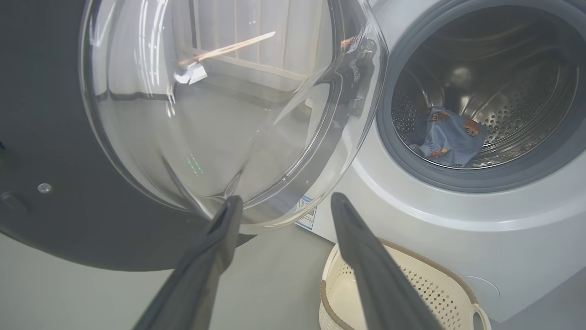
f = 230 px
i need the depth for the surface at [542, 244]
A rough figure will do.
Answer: 37 cm
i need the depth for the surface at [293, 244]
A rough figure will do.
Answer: 63 cm
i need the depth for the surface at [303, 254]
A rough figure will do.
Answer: 60 cm
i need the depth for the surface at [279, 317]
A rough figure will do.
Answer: 47 cm
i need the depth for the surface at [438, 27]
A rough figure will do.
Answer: 34 cm
